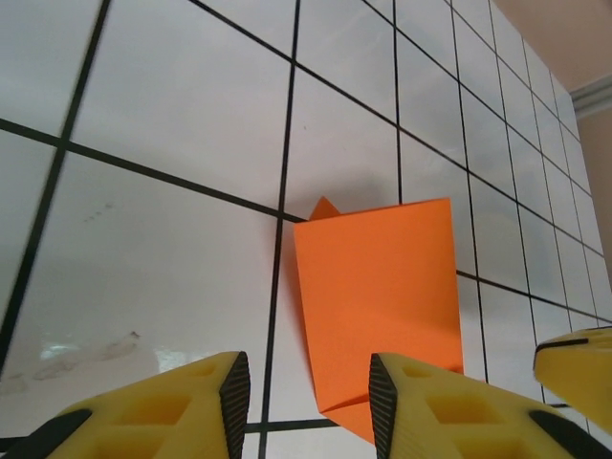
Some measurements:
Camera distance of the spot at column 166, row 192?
161 mm
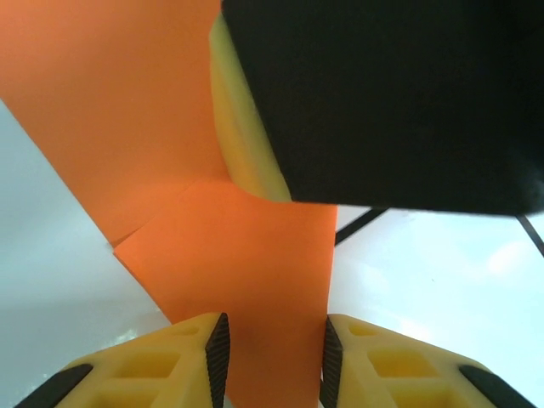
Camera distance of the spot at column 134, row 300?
102 mm
